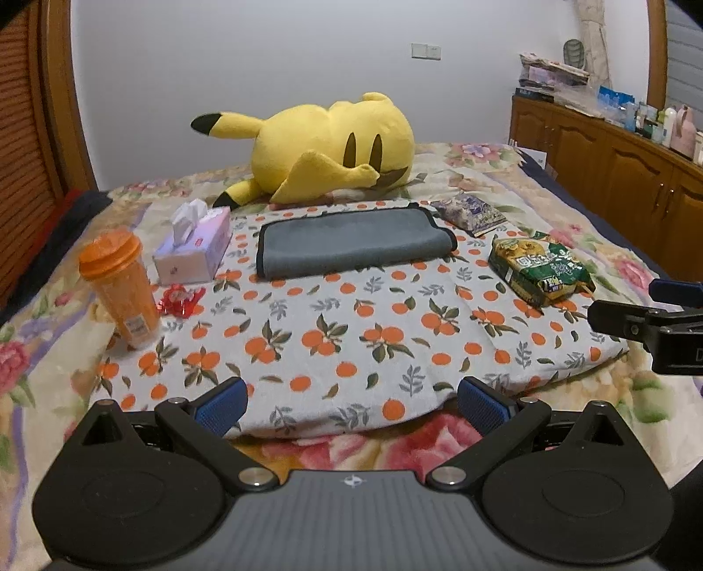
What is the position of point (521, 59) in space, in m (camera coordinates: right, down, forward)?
(1.030, -1.505, 1.396)

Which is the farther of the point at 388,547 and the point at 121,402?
the point at 121,402

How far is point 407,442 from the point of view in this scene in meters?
0.29

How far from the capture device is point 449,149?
102.6cm

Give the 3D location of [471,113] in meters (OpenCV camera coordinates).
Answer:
(0.701, -1.143, 1.641)

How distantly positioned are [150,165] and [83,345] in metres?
1.59

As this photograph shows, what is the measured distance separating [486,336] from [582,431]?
306 mm

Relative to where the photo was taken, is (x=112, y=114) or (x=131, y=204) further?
(x=112, y=114)

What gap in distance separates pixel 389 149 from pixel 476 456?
28.45 inches

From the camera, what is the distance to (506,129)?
1.72m

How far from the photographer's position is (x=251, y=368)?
0.33 metres

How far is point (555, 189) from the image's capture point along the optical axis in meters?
0.84

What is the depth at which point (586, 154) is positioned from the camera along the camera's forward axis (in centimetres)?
115.9

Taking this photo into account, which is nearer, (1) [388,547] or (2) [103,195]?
(1) [388,547]

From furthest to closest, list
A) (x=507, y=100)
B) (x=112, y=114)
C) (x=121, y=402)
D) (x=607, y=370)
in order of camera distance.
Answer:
(x=507, y=100) > (x=112, y=114) > (x=607, y=370) > (x=121, y=402)

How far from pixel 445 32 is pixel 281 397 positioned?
1973 millimetres

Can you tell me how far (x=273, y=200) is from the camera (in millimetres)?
701

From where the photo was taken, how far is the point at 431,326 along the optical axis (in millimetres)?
377

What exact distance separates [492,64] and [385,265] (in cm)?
184.2

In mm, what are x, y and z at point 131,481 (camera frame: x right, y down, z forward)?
(-46, 37, 48)

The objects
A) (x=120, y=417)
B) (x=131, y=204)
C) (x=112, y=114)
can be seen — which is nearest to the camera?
(x=120, y=417)

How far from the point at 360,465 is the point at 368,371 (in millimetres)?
96

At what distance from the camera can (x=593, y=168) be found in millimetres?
1140
